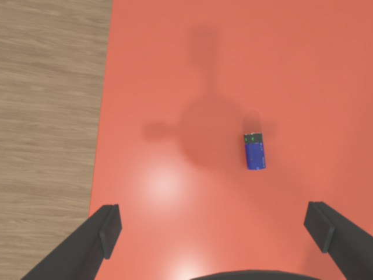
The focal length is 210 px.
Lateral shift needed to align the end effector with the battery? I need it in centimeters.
Right by 7.2 centimetres

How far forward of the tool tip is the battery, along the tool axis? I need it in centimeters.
About 16.5 centimetres

